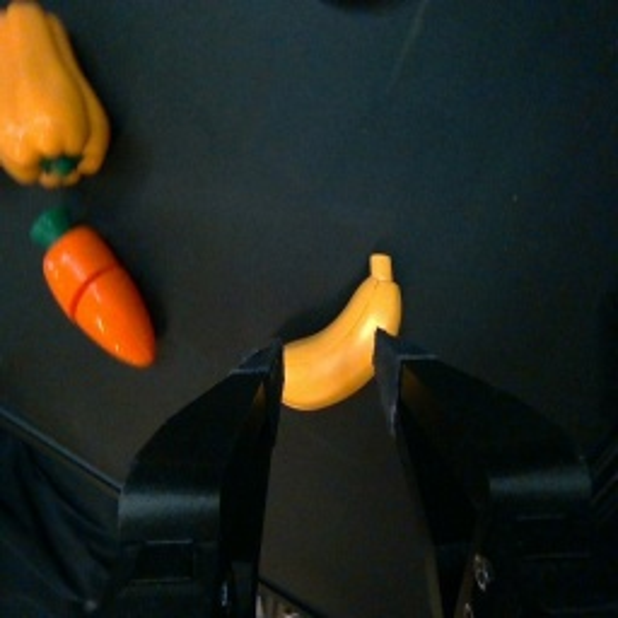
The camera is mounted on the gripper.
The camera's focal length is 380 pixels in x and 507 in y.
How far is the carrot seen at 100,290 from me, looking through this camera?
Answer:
Maybe 18.9 centimeters.
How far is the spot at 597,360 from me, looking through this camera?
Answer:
Maybe 20.3 centimeters.
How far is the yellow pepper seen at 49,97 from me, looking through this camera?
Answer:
Maybe 16.1 centimeters.
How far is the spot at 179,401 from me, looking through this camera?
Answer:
Maybe 23.3 centimeters.
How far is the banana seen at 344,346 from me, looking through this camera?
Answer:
Maybe 19.5 centimeters.
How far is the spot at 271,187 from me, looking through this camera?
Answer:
Maybe 19.8 centimeters.
